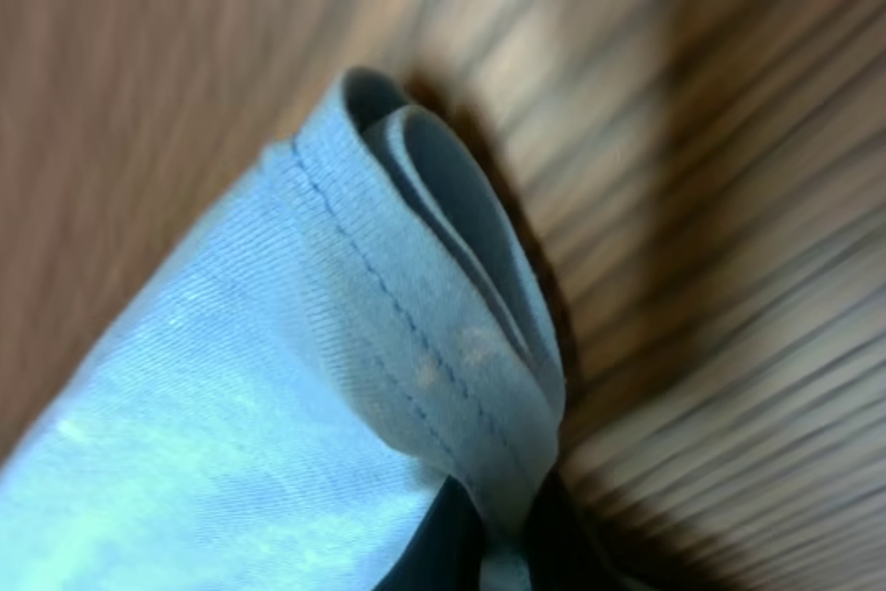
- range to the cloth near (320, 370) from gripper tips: 3.8 centimetres.
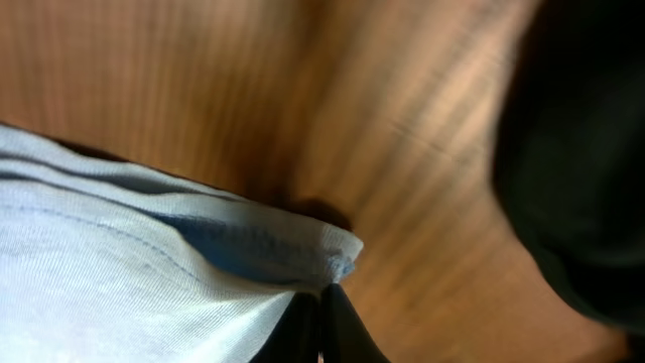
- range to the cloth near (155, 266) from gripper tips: 5.5 centimetres.
